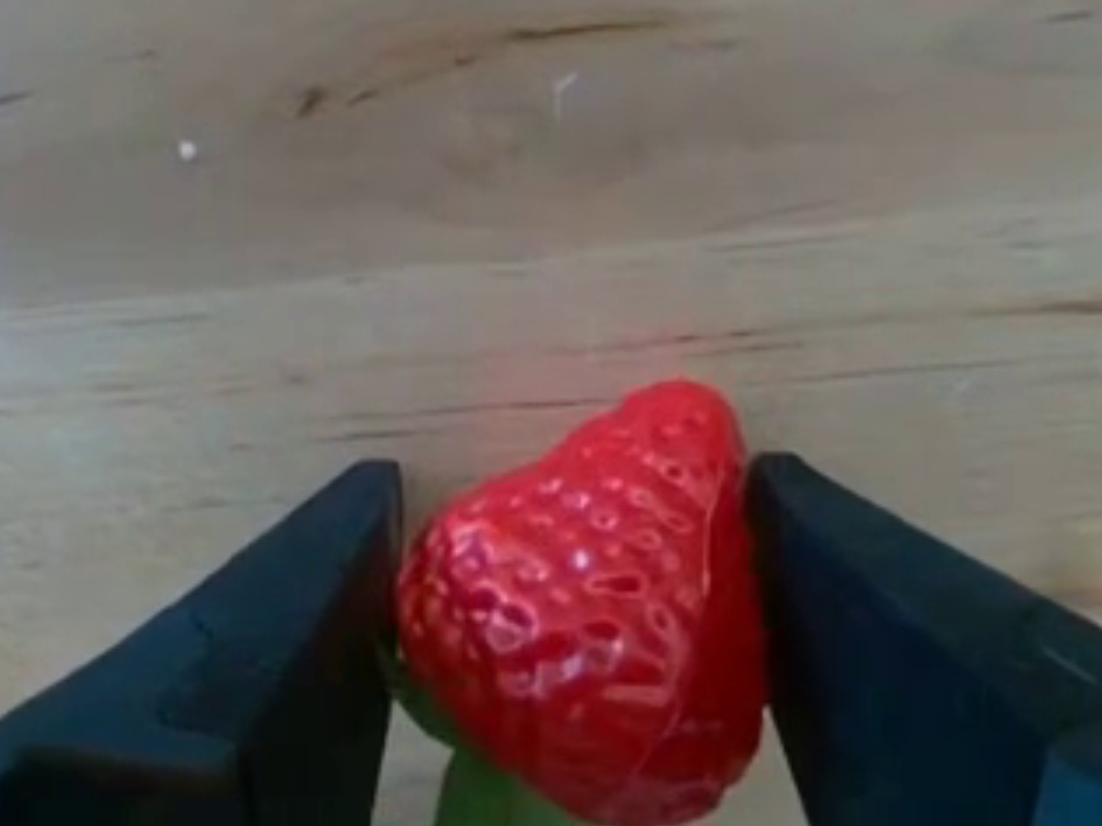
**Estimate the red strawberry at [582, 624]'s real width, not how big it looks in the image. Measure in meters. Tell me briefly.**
In reality, the red strawberry at [582, 624] is 0.029 m wide.

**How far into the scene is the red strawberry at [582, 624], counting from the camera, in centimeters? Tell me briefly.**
The red strawberry at [582, 624] appears at a camera distance of 8.7 cm.

